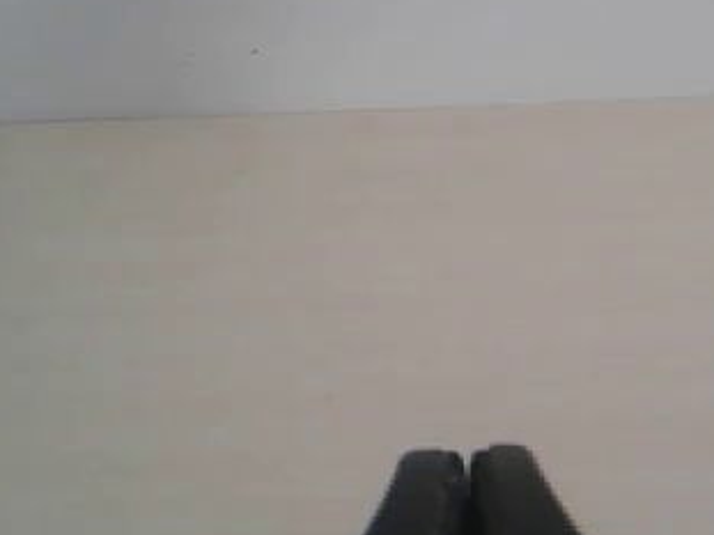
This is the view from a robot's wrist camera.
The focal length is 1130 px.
Estimate the distance between the camera and the spot at <673, 278>.
A. 105 centimetres
B. 52 centimetres
Answer: B. 52 centimetres
Straight-line distance, the spot at <554, 389> to the spot at <191, 187>?
A. 55 centimetres
B. 27 centimetres
Answer: B. 27 centimetres
Tell me the distance from the viewpoint to the spot at <554, 389>.
A. 46 centimetres
B. 94 centimetres
C. 192 centimetres
Answer: A. 46 centimetres
Along the viewing direction, how far away is the spot at <265, 462>?
A. 121 centimetres
B. 73 centimetres
C. 26 centimetres
D. 44 centimetres
Answer: D. 44 centimetres
